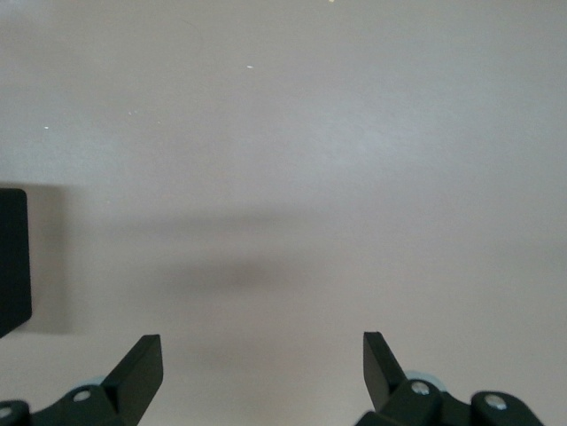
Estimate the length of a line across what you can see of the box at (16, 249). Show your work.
True span: about 22.2 cm
Opposite edges: (16, 188), (16, 327)
Span in the image = 327 - 188 = 139 px
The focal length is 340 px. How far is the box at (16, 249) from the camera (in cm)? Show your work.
Depth = focal length * true span / span in the image = 340 * 22.2 / 139 = 54.3 cm
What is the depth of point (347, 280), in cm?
53.4
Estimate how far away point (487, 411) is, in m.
0.09
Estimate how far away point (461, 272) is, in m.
0.52
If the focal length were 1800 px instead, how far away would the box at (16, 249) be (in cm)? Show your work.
Depth = focal length * true span / span in the image = 1800 * 22.2 / 139 = 287.5 cm
